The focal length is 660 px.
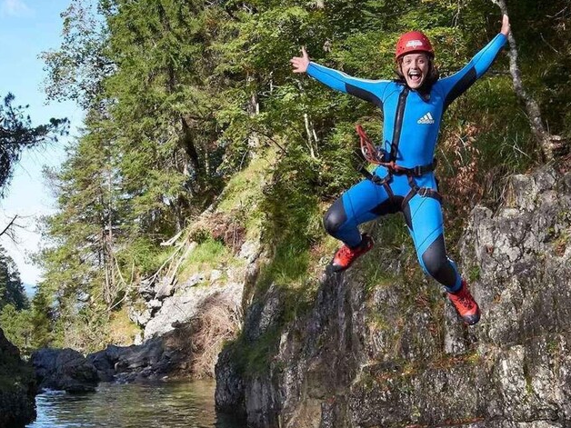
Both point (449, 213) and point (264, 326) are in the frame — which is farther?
point (264, 326)

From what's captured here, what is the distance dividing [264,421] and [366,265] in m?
5.23

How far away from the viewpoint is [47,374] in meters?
29.1

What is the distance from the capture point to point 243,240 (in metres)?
31.6

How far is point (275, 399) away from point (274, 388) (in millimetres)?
260

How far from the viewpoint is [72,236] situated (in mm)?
42053

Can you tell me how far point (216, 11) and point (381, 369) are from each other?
2574 cm

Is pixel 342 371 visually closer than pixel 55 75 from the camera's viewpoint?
Yes

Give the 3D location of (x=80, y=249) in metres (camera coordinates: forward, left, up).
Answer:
(43.13, 13.46, -2.33)

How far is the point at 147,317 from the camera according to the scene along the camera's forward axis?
34.7m

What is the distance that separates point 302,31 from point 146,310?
22.7 metres

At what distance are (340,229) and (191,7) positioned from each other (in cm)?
2870

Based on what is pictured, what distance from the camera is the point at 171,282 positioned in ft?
109

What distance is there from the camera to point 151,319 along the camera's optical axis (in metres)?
34.2

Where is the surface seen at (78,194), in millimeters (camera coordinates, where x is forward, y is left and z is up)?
(40335, 12714, 1173)

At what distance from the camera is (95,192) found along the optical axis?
40.6 metres

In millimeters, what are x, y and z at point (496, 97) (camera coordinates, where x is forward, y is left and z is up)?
(11519, -3648, 2010)

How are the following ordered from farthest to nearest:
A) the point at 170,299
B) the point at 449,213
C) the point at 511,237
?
the point at 170,299 > the point at 449,213 > the point at 511,237

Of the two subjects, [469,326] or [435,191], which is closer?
[435,191]

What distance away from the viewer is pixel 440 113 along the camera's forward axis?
21.2 ft

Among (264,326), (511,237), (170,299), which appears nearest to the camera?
(511,237)

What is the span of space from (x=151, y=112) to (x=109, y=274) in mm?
12656

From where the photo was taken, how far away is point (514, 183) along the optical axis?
31.6 feet
